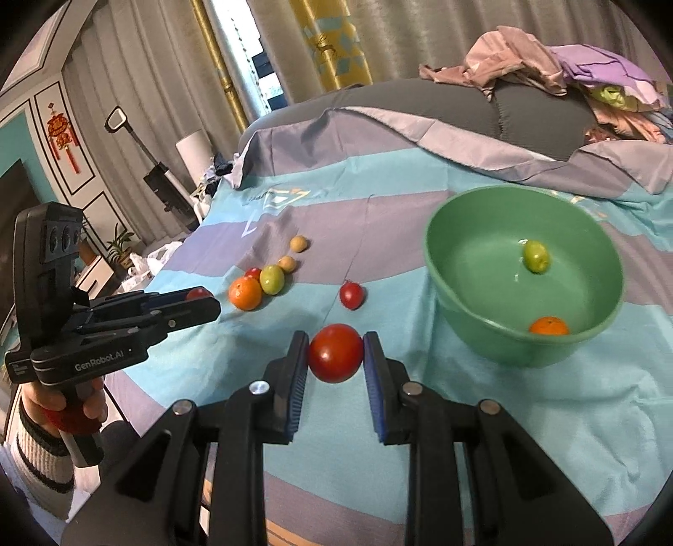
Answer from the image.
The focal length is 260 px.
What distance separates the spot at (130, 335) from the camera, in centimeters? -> roughly 10.1 centimeters
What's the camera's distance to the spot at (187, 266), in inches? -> roughly 19.4 inches
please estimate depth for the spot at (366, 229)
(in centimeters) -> roughly 37.7 centimeters
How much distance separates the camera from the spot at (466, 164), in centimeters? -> roughly 43.2 centimeters
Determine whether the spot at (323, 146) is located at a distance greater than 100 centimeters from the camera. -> nope
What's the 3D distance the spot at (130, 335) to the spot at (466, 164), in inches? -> roughly 21.7 inches
